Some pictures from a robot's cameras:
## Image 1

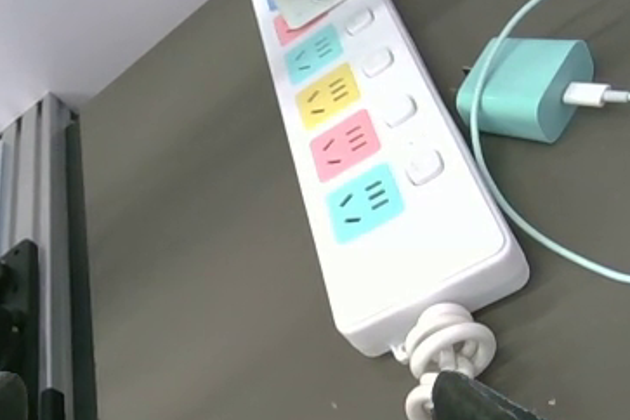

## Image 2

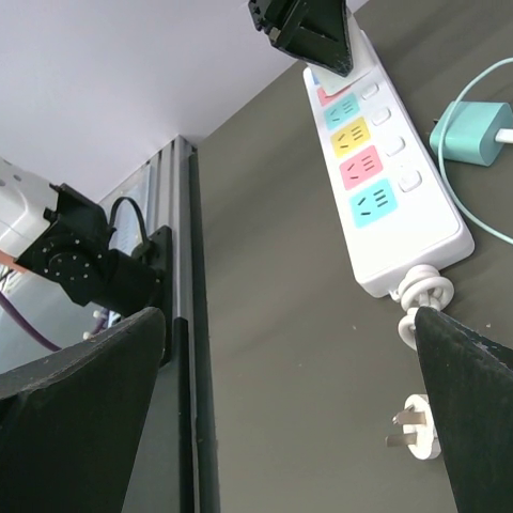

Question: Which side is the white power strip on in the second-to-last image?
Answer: right

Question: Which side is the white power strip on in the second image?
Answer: right

